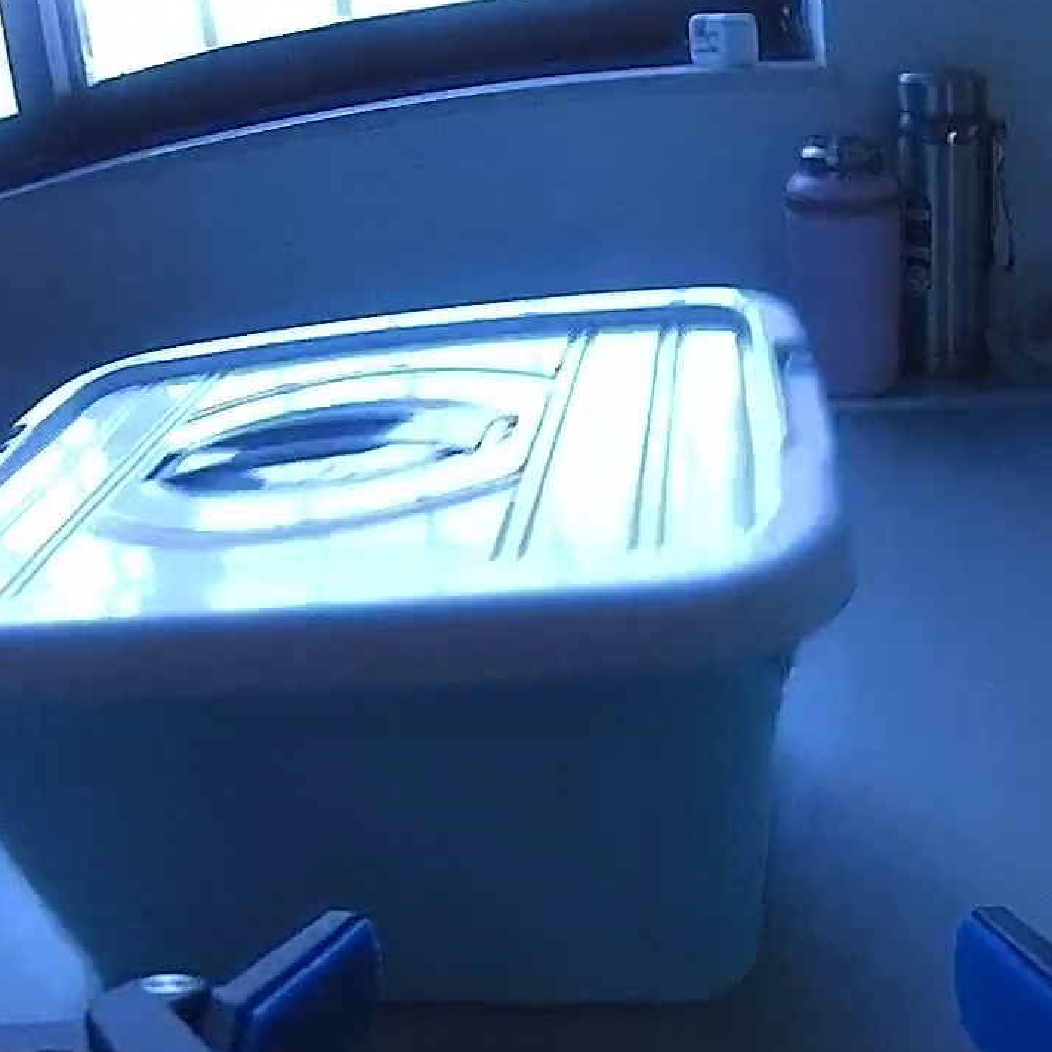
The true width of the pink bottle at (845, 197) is 7.9 centimetres.
